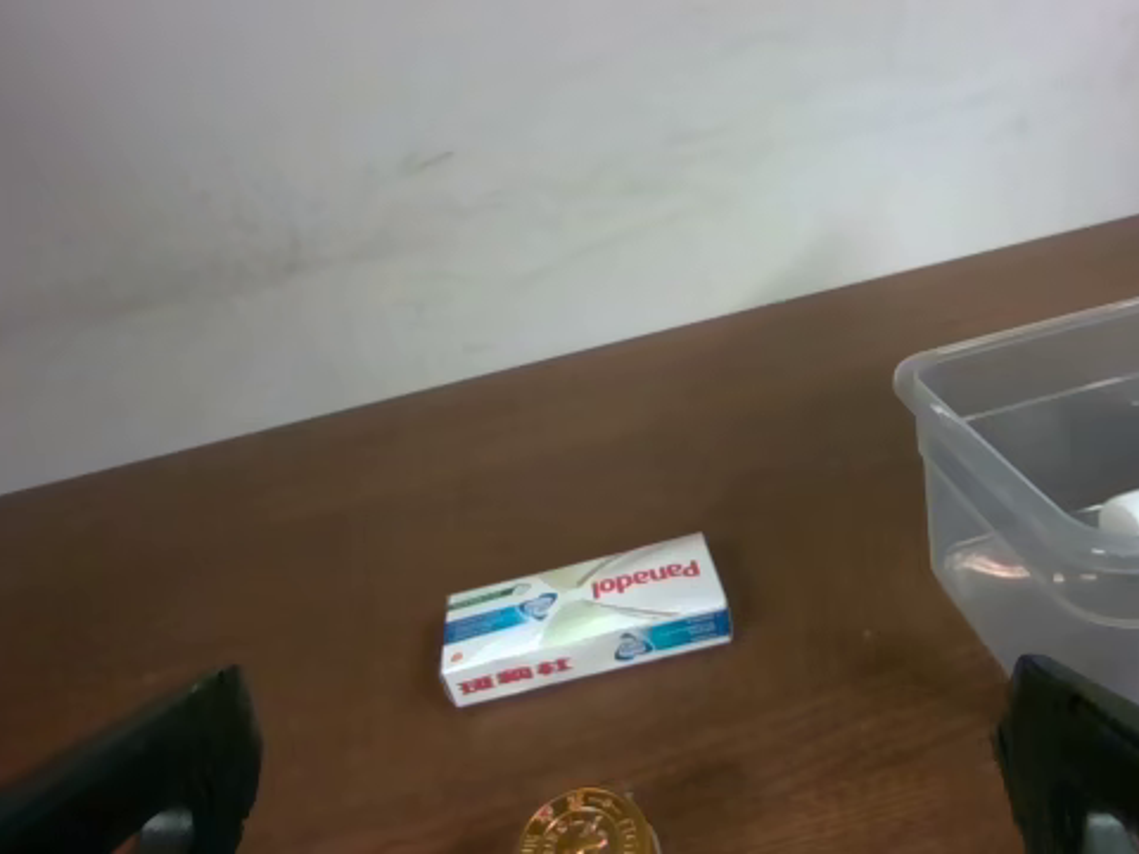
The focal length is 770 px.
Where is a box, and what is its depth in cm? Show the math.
Position in the image: (615, 613)
Endpoints: (442, 655), (720, 586)
Size in pixels = sqrt((720 - 442)^2 + (655 - 586)^2) = 286 px
Actual size ≈ 12.2 cm
Distance from the camera = focal length * actual size / size in pixels = 770 * 12.2 / 286 = 32.8 cm
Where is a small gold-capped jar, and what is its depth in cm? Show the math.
Position in the image: (594, 814)
Endpoints: (530, 820), (646, 820)
Size in pixels = 646 - 530 = 116 px
Actual size ≈ 3.4 cm
Distance from the camera = focal length * actual size / size in pixels = 770 * 3.4 / 116 = 22.6 cm
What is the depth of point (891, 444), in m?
0.434
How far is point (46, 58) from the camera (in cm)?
50.1
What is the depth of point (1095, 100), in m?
0.602
